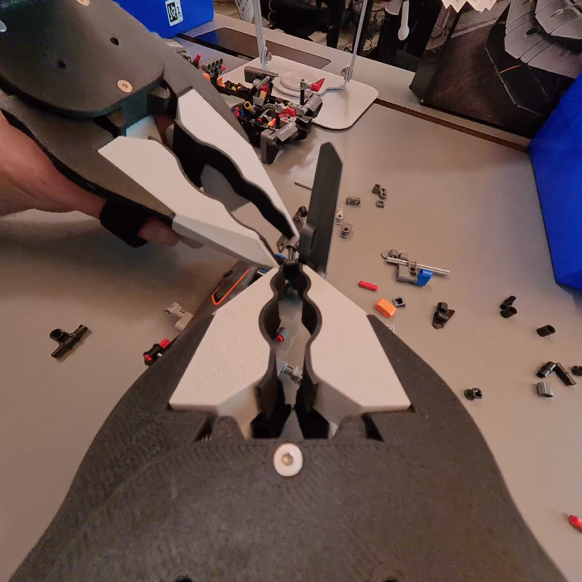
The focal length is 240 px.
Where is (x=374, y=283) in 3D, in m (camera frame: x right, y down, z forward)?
(0.073, -0.006, 0.212)

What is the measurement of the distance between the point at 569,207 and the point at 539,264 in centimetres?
6.4

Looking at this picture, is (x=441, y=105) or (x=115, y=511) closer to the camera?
(x=115, y=511)

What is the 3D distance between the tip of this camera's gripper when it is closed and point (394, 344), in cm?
8.5

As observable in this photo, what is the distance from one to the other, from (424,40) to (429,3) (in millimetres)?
107

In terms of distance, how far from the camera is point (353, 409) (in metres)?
0.064

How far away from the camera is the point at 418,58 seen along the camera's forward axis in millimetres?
957

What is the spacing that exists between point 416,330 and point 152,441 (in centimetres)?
18.9

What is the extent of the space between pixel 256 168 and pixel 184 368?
12.6cm

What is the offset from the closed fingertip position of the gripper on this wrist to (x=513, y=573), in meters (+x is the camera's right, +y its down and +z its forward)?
(0.033, 0.058, -0.116)

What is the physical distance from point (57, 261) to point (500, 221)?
1.396 ft

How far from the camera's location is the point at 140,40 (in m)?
0.124

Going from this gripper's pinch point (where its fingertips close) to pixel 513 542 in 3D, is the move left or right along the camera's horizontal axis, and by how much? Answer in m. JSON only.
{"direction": "right", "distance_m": 0.038}

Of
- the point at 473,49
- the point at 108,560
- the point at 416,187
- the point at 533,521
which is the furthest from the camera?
the point at 473,49

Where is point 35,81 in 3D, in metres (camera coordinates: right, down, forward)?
(-0.103, -0.085, 0.099)

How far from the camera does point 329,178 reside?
0.372 feet

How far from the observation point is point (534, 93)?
0.334 m

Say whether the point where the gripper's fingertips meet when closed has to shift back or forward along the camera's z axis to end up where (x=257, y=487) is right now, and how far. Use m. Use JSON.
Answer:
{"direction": "back", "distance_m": 0.107}

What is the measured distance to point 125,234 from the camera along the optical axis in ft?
0.480

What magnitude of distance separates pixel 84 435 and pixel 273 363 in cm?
14.4

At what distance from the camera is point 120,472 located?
1.99 inches

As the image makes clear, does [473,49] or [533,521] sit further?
[473,49]

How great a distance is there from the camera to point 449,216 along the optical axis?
264 millimetres

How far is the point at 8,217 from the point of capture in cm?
21.6

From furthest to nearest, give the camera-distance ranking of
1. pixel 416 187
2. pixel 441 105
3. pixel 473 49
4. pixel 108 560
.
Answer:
pixel 441 105 > pixel 473 49 > pixel 416 187 > pixel 108 560

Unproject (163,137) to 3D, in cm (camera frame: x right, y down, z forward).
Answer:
(-7.8, -9.4, 14.9)
